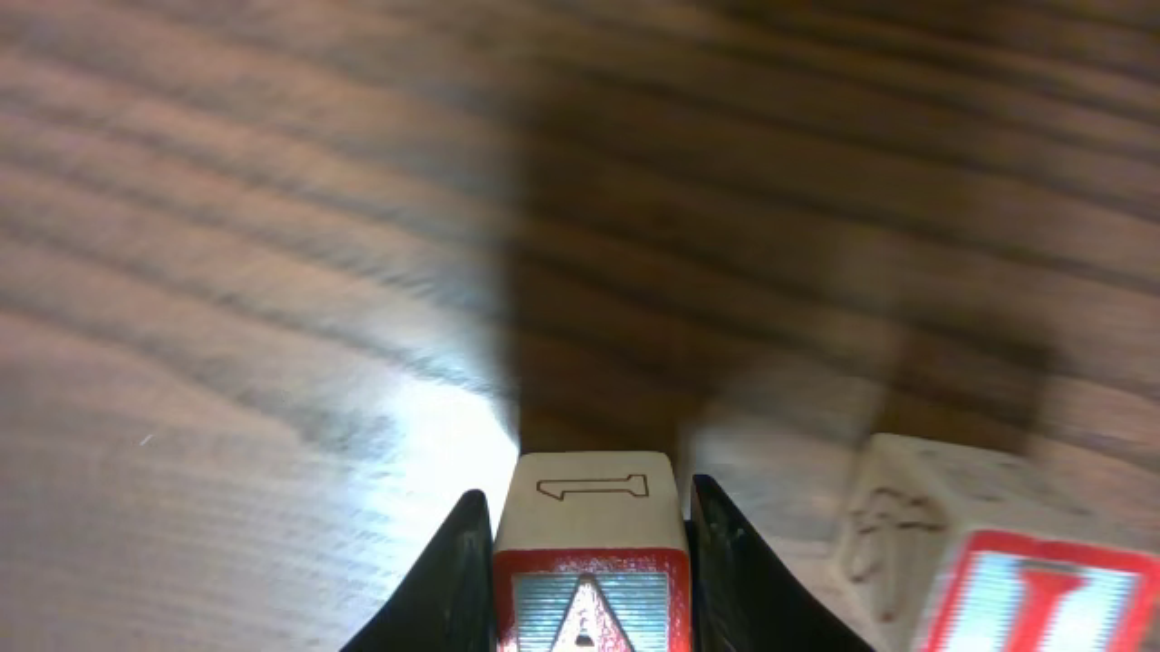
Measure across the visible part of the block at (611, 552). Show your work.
Physical span ≈ 2.6 cm
Opposite edges: (495, 552), (687, 552)
Span in the image = 687 − 495 = 192 px
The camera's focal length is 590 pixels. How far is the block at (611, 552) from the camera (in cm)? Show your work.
Depth = focal length × physical span ÷ span in the image = 590 × 2.6 ÷ 192 = 8.0 cm
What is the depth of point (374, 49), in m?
0.098
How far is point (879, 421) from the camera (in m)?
0.109
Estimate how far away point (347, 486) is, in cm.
11.8
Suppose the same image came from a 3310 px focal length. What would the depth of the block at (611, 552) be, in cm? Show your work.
Depth = focal length × physical span ÷ span in the image = 3310 × 2.6 ÷ 192 = 44.8 cm
